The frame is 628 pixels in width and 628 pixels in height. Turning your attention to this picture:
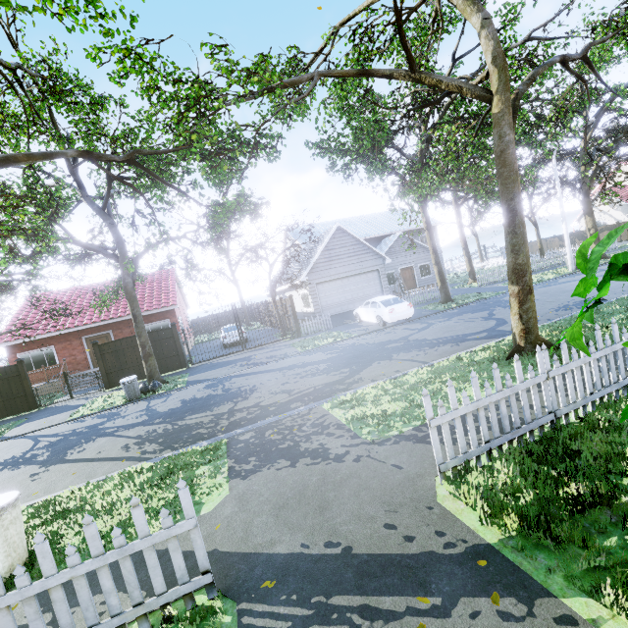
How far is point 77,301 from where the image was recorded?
2252 cm

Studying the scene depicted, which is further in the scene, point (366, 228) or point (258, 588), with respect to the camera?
point (366, 228)

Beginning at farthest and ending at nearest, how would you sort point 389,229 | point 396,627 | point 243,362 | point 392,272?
point 389,229, point 392,272, point 243,362, point 396,627

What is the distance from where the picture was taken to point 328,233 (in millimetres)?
22406

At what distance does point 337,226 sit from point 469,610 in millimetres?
20983

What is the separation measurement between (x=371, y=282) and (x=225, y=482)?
63.4ft

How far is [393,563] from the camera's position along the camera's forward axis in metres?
2.93

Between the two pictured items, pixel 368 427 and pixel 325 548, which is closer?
pixel 325 548

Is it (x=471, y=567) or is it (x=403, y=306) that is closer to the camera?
(x=471, y=567)

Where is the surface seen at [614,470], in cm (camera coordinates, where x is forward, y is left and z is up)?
(338, -323, -168)

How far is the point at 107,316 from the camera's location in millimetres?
20844

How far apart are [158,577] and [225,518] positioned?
132 cm

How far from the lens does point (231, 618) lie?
110 inches

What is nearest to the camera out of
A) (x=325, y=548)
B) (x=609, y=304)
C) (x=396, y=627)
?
(x=396, y=627)

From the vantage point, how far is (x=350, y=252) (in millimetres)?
22281

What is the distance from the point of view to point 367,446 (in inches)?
202

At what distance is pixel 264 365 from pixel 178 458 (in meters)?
7.81

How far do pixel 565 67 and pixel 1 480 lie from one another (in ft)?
59.8

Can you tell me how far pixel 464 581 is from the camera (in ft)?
8.54

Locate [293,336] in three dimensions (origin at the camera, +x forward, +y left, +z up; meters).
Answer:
(19.78, 1.27, -1.39)

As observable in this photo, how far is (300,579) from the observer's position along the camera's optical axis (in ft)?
9.90

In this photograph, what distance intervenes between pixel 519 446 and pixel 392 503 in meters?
1.96

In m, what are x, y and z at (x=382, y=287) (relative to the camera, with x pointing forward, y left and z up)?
(23.14, -5.03, 1.92)
